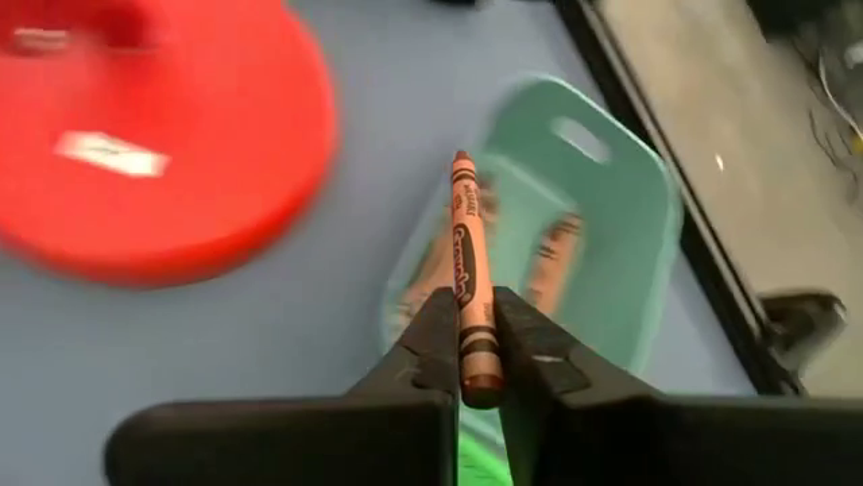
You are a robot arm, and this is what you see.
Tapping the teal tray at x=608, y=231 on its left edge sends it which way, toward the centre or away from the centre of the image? away from the centre
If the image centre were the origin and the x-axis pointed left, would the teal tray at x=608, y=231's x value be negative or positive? negative
